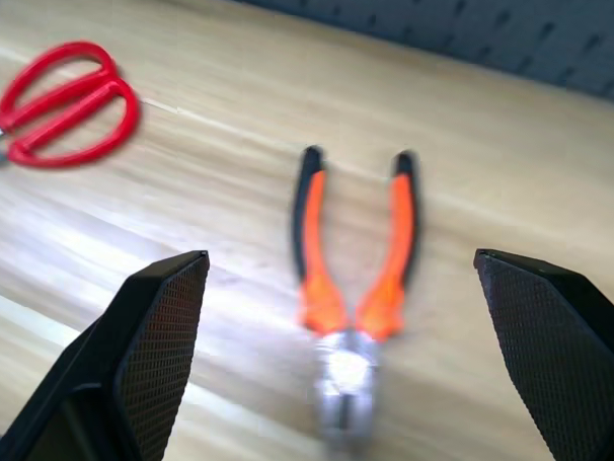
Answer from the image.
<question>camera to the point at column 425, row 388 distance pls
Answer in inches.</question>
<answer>~7.5in</answer>
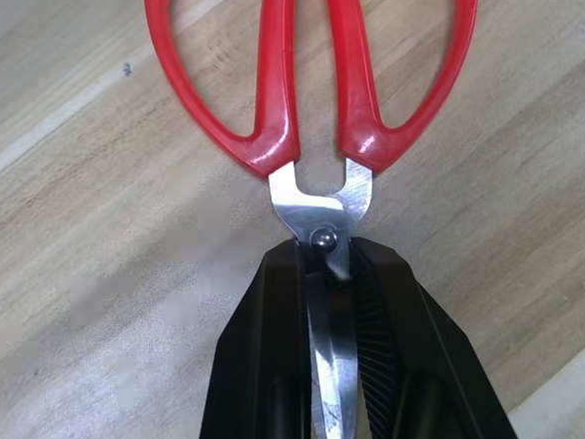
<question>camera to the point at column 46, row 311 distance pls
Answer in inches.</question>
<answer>~4.1in</answer>
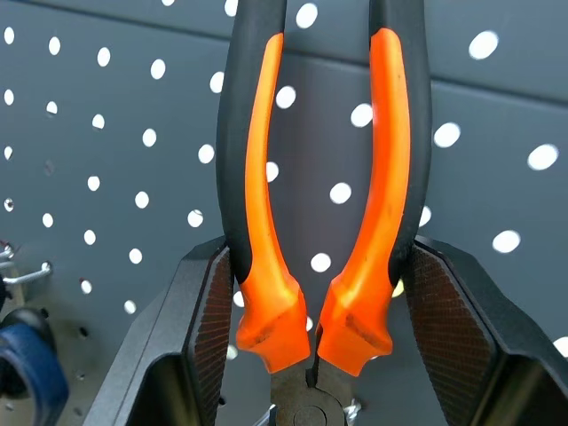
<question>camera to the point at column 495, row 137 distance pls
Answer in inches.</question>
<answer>~4.1in</answer>
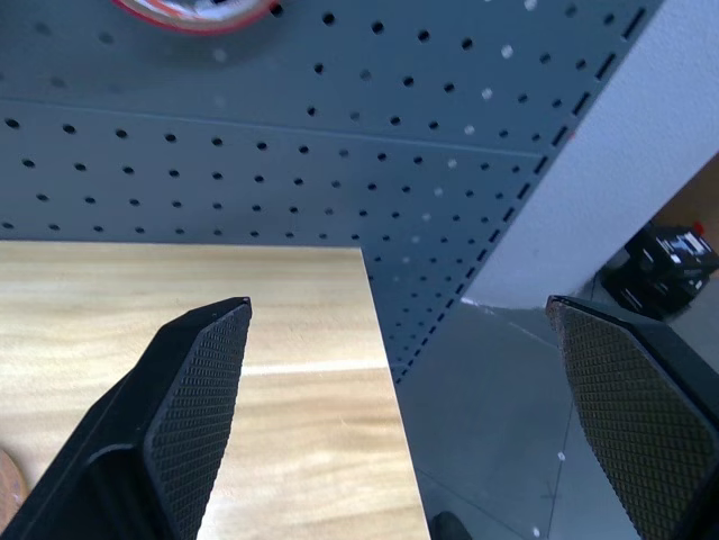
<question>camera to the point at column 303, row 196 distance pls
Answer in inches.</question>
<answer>~12.1in</answer>
